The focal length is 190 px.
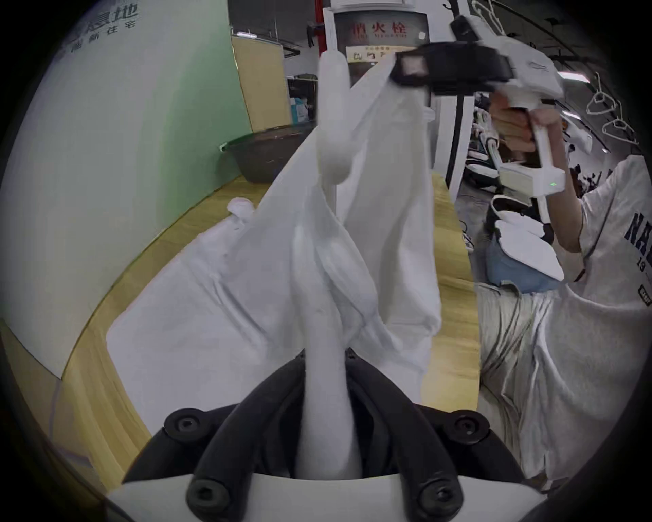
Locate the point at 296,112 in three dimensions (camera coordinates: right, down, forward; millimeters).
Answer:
(-290, -1444, 1492)

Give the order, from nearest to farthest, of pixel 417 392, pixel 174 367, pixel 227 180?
pixel 417 392
pixel 174 367
pixel 227 180

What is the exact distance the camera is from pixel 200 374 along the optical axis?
0.578ft

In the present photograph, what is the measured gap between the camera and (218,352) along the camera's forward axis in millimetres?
195

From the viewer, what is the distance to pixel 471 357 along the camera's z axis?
17.4cm

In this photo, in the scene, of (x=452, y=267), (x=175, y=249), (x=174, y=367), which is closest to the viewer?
(x=174, y=367)

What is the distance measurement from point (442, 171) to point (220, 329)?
162.6 centimetres

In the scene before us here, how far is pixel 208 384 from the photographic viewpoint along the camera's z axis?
0.557 ft

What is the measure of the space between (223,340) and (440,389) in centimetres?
26.2

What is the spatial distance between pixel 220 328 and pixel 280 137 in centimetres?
47.0

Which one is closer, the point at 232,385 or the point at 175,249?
the point at 232,385

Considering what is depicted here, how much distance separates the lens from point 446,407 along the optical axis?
0.463ft

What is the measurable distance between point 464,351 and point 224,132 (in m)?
0.892

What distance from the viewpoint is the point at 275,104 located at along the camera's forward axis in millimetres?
783

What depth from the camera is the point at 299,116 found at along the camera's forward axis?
1550 millimetres

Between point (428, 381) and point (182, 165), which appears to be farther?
point (182, 165)

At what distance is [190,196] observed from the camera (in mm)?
517

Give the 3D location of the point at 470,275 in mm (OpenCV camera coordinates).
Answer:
(235, 23, 259)

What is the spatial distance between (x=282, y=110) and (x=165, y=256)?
0.977 metres

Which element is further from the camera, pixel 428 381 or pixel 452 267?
pixel 452 267

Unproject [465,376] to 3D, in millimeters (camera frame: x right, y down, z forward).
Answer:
(162, 134, 160)

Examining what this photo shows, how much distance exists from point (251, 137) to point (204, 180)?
10.40 inches

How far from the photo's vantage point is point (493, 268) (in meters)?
0.970
